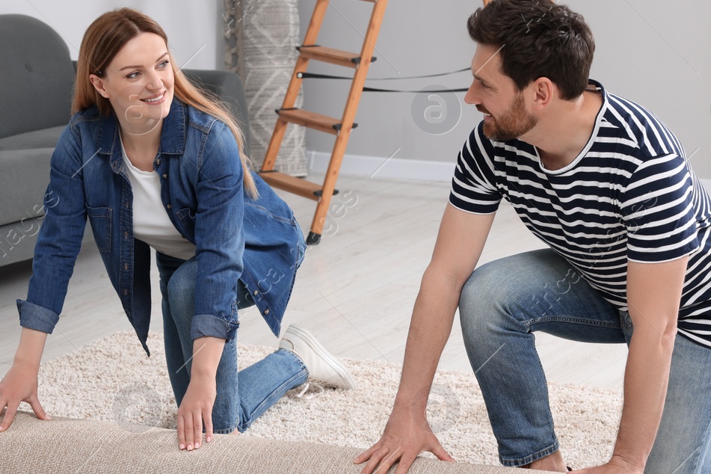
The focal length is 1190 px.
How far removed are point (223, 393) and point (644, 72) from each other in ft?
9.69

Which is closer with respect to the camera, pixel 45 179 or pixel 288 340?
pixel 288 340

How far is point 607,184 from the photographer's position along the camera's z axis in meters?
1.79

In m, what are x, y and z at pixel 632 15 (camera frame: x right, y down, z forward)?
(1.06, -0.85, 4.67)

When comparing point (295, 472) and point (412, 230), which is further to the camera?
point (412, 230)

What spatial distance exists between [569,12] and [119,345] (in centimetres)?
170

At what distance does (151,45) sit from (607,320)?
91 cm

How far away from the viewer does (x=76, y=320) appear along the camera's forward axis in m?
3.29

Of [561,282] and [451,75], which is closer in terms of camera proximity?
[561,282]

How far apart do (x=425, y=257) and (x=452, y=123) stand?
1.32 meters

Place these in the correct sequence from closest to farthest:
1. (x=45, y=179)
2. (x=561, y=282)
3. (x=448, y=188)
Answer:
(x=561, y=282) < (x=45, y=179) < (x=448, y=188)

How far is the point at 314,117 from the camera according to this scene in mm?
4449

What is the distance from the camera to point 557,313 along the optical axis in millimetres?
2040

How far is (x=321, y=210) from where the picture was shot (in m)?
4.15

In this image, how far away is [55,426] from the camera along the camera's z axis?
1.99m

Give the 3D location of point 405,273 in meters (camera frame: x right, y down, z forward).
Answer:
(0.16, 0.11, 3.74)

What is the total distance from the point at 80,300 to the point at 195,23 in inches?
84.3

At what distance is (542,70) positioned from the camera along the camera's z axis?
1730 millimetres

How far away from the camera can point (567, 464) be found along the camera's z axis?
226 centimetres

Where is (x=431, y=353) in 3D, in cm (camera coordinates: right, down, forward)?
(12, 18, 189)

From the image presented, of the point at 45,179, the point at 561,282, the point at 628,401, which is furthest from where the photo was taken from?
the point at 45,179

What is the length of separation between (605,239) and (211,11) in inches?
150

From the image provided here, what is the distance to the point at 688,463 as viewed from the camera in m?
1.99
